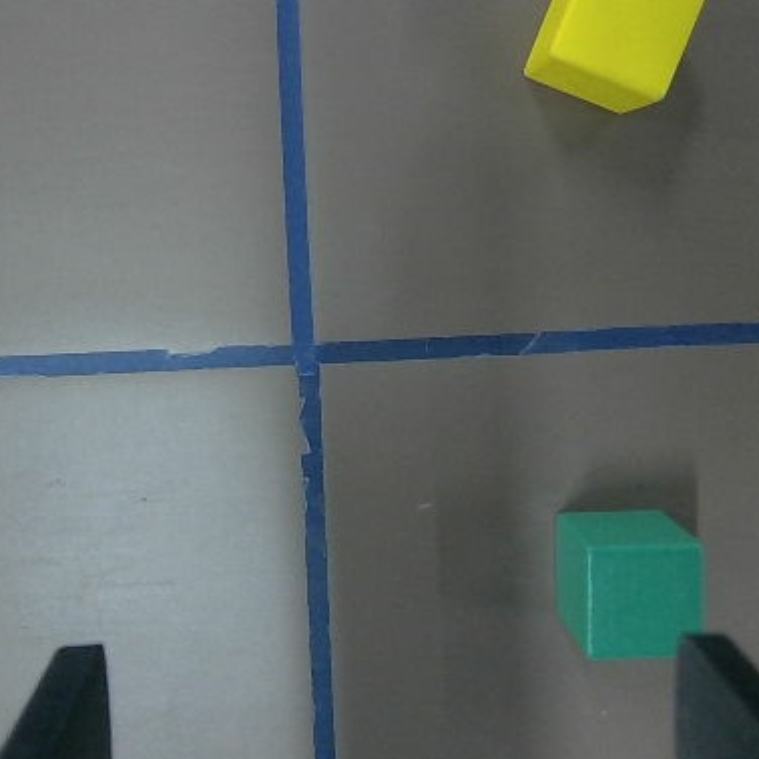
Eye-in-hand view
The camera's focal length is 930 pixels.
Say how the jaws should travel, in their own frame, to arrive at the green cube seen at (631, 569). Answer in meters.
Move the gripper 0.120 m to the right, 0.067 m down and 0.220 m forward.
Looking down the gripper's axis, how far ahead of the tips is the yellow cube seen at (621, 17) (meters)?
That'd be 0.217 m.
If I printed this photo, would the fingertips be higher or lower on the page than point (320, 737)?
In the photo, the fingertips appear higher than point (320, 737).
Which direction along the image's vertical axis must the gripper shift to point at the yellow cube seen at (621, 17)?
Shift up.
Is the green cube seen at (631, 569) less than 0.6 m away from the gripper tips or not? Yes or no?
yes
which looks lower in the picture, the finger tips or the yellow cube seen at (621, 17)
The finger tips are lower in the picture.
